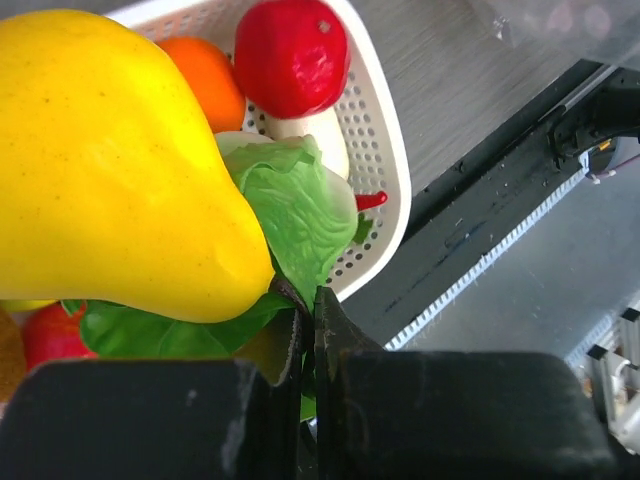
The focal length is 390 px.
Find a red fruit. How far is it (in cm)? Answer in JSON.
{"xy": [292, 45], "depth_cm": 22.1}
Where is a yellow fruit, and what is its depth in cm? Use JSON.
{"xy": [123, 209], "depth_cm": 9.3}
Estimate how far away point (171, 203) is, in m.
0.098
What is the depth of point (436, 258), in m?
0.492
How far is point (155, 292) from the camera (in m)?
0.106
